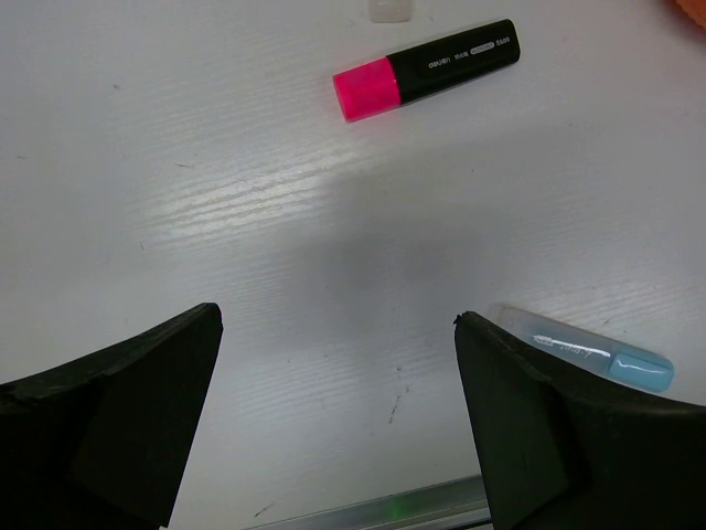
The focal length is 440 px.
depth check: the point at 178,327 vs the point at 329,381, which is farther
Answer:
The point at 329,381
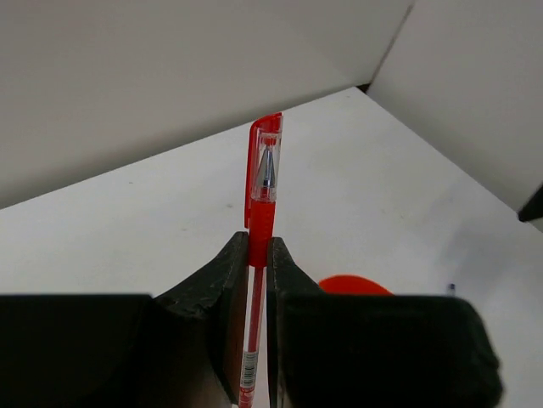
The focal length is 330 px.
depth check: the point at 19,62 vs the point at 400,263, which is farther
Answer:
The point at 400,263
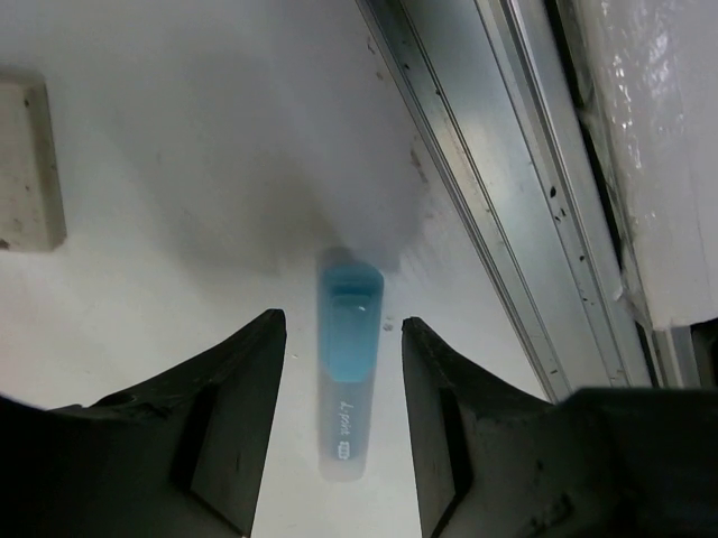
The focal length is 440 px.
depth check: the point at 552,371 vs the point at 108,318, which is farther
Answer:
The point at 552,371
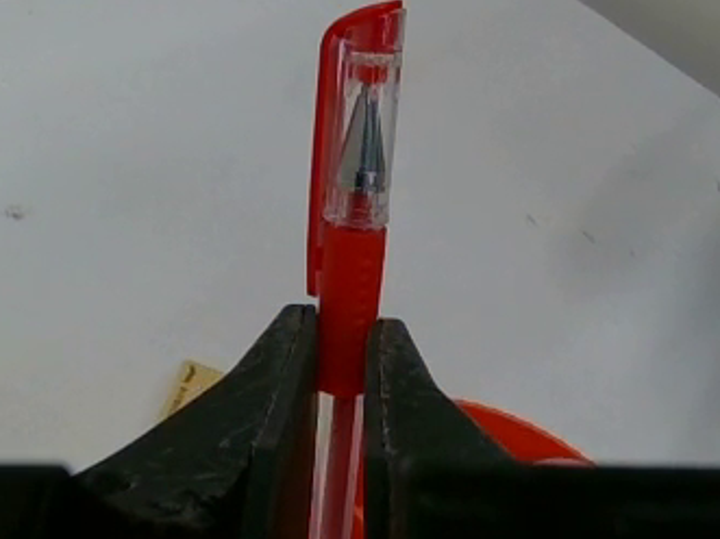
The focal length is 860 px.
depth check: the point at 475,448 vs the point at 701,59, which is farther
Answer:
The point at 701,59
